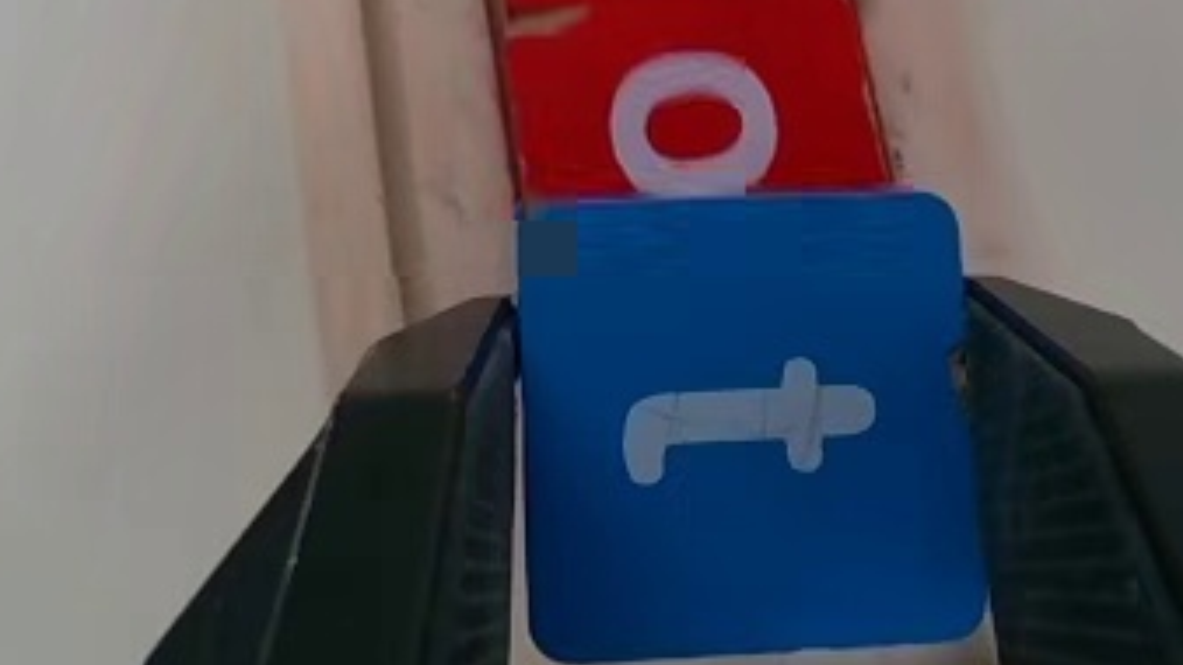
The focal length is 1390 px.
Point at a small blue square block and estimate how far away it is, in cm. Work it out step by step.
Position in the image: (747, 439)
Edges: (734, 201), (761, 652)
Apparent span = √((761 − 734)² + (652 − 201)²) = 452 px
True span ≈ 3.2 cm
Distance = focal length × true span / apparent span = 1390 × 3.2 / 452 = 9.8 cm
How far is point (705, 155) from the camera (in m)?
0.11
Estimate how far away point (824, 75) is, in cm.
11.5
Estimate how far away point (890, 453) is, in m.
0.09
